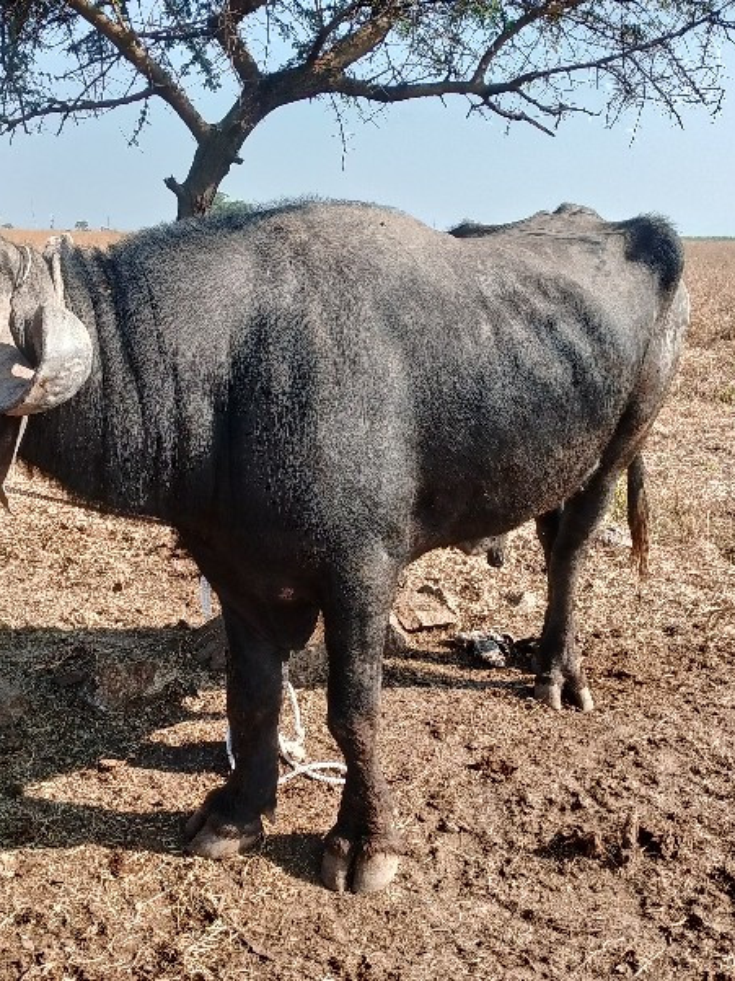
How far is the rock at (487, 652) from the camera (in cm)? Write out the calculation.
Endpoints: (452, 643), (513, 652)
Actual size ≈ 32.4 cm
Size in pixels = √((513 − 452)² + (652 − 643)²) = 62 px
Focal length ≈ 980 px
Distance from the camera = focal length × actual size / size in pixels = 980 × 32.4 / 62 = 512.1 cm
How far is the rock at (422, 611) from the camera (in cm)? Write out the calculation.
Endpoints: (393, 614), (459, 614)
Actual size ≈ 36.1 cm
Size in pixels = 459 − 393 = 66 px
Distance from the camera = focal length × actual size / size in pixels = 980 × 36.1 / 66 = 536.0 cm
